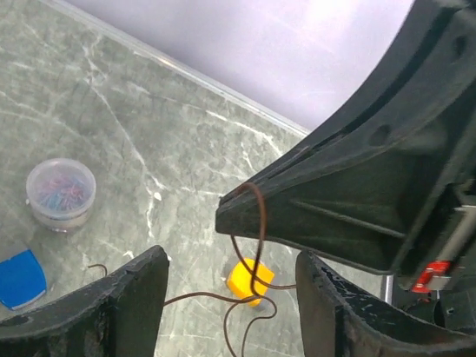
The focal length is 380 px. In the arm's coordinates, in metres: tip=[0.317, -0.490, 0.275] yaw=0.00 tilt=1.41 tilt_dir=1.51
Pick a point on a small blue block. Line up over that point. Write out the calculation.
Small blue block: pixel (12, 274)
Going straight down, the gripper lands at: (141, 352)
Error right in the image ≈ -0.124 m
Error up in the image ≈ 0.053 m
Image right, in the arm's axes = (cos(yaw), sin(yaw)) = (cos(0.00), sin(0.00)) = (1.000, 0.000)
Image up, in the arm's axes = (-sin(yaw), cos(yaw)) = (0.000, 1.000)
Move = error right × image right + error up × image up = -0.124 × (1.000, 0.000) + 0.053 × (0.000, 1.000) = (-0.124, 0.053) m
Goal = tip + move = (0.317, -0.490) + (-0.124, 0.053) = (0.193, -0.437) m
Distance to move = √((-0.124)² + 0.053²) = 0.135 m
Already lined up (within 0.02 m)? 0.135 ≥ 0.02, so no
